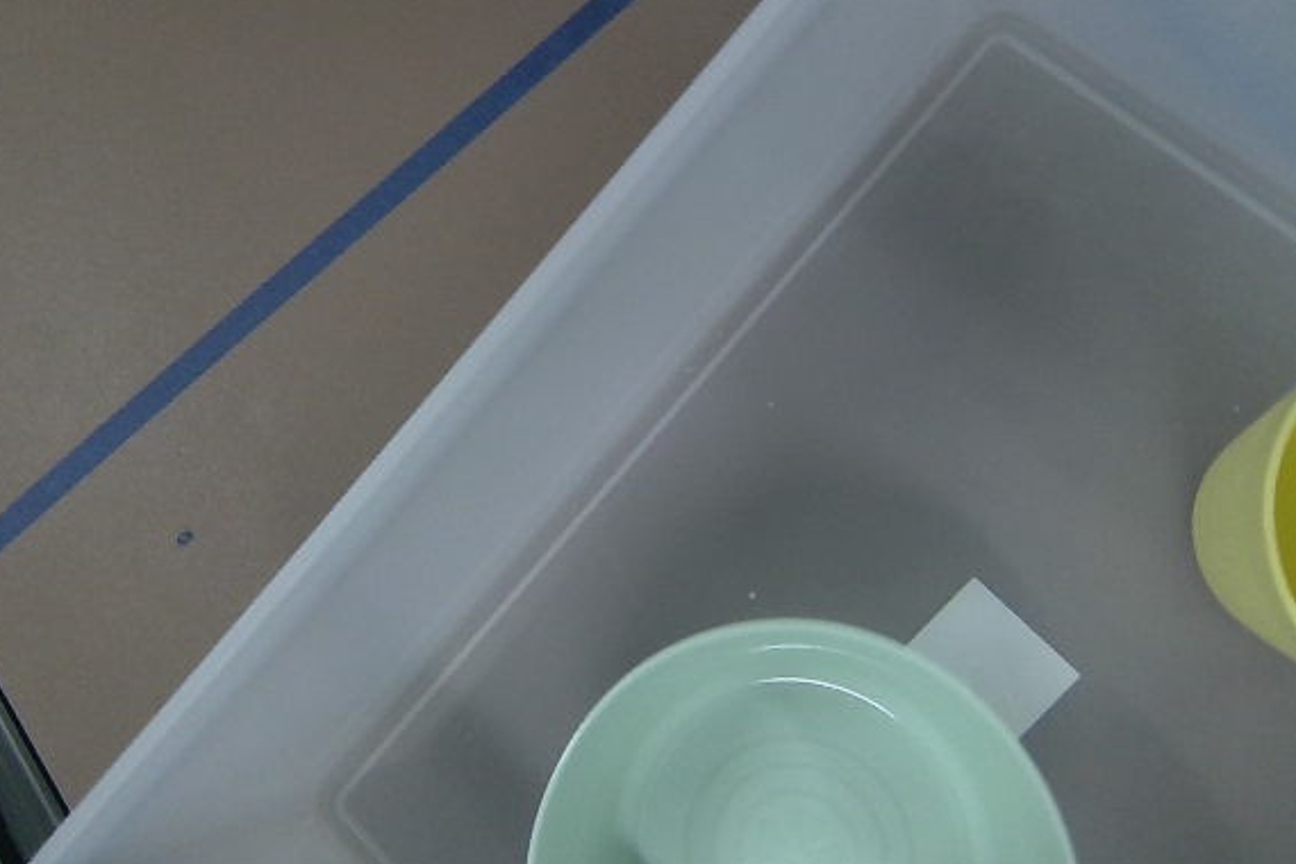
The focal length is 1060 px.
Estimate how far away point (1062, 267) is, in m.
0.279
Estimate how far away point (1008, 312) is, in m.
0.280
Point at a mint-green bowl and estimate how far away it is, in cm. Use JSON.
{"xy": [806, 790], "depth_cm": 26.1}
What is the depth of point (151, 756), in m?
0.209
